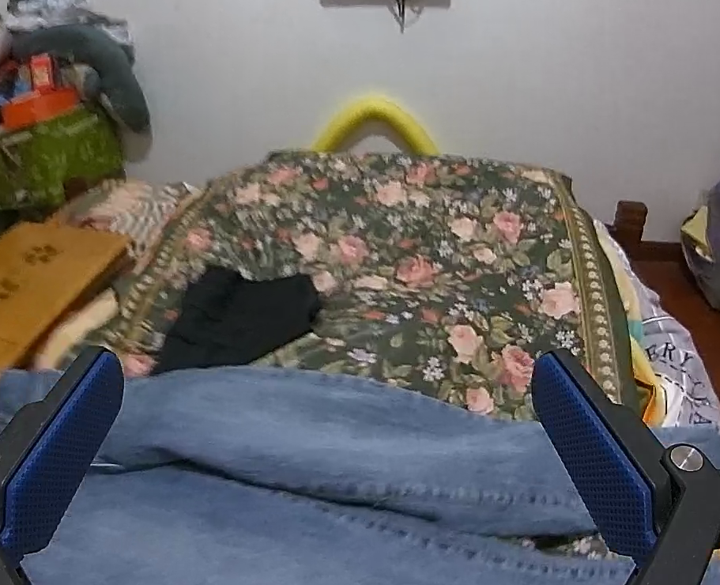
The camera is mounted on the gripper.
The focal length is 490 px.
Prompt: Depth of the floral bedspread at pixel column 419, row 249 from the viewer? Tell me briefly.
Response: Approximately 71.1 centimetres.

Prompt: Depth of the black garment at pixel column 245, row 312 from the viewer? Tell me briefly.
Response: Approximately 66.6 centimetres.

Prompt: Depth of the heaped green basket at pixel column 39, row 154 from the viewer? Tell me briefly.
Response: Approximately 130.3 centimetres.

